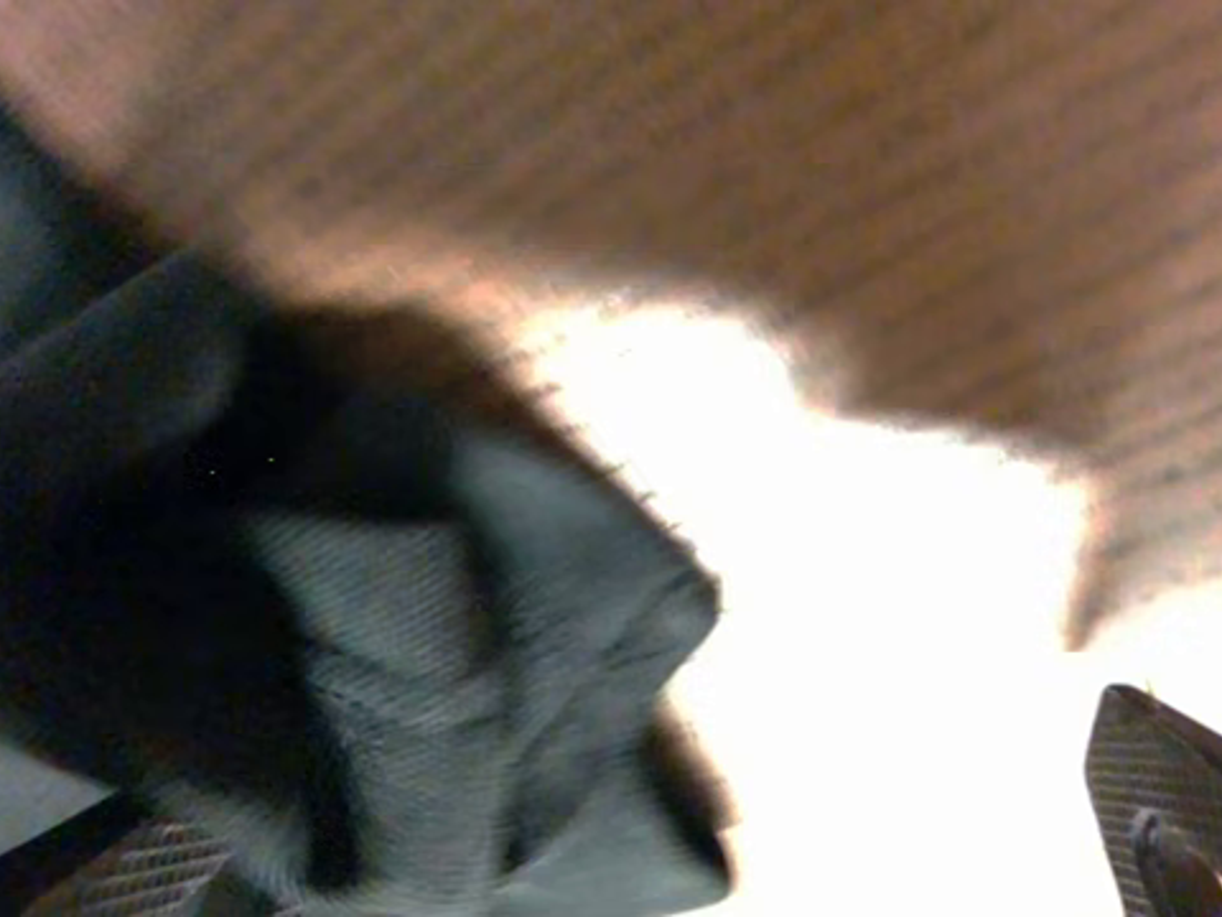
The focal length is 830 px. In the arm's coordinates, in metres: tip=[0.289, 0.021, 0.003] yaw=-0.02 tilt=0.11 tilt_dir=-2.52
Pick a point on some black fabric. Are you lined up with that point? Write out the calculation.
Black fabric: pixel (281, 599)
Where the gripper would land: (716, 654)
Gap right in the picture ≈ -0.044 m
Gap up in the picture ≈ 0.021 m
Picture right, in the arm's axes = (cos(yaw), sin(yaw)) = (cos(-0.02), sin(-0.02)) = (1.000, -0.020)
Picture up, in the arm's axes = (-sin(yaw), cos(yaw)) = (0.020, 1.000)
Move = gap right × picture right + gap up × picture up = -0.044 × (1.000, -0.020) + 0.021 × (0.020, 1.000) = (-0.044, 0.022) m
Target = tip + move = (0.289, 0.021) + (-0.044, 0.022) = (0.245, 0.043) m
Length of the move = √((-0.044)² + 0.022²) = 0.049 m
Lined up (within 0.02 m)? 0.049 ≥ 0.02, so no
